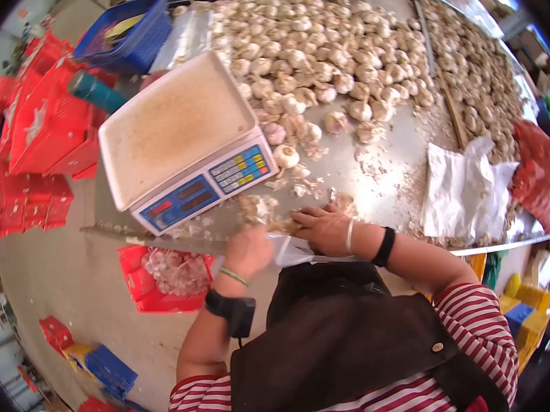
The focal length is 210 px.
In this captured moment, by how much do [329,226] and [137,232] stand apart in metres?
0.49

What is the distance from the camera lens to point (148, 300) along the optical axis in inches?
40.19

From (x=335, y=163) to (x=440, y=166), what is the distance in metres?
0.32

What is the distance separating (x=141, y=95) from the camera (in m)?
0.35

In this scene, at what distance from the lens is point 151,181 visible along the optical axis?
0.35 metres

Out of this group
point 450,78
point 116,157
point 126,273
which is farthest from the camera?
point 126,273

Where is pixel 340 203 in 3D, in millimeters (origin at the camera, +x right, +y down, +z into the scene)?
(147, -6, 455)

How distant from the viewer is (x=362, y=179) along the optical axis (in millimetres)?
464

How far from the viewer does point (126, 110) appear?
1.130 feet

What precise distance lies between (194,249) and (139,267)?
36.63 inches

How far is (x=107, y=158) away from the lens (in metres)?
0.34

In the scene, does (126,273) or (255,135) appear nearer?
(255,135)

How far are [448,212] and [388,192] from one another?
21.5 centimetres

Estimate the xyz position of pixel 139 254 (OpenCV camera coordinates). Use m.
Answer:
(-0.862, 0.311, 1.117)

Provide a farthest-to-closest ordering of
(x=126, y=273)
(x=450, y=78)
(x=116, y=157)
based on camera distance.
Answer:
(x=126, y=273) → (x=450, y=78) → (x=116, y=157)

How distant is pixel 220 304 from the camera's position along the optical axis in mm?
297

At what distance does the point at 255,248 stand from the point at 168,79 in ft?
1.29

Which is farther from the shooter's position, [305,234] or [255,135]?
[305,234]

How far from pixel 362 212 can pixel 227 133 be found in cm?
35.0

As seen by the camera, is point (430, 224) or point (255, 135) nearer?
point (255, 135)

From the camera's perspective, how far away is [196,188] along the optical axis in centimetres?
40.6

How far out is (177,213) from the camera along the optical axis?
0.43m

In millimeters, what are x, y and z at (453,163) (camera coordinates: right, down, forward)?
(508, -121, 426)
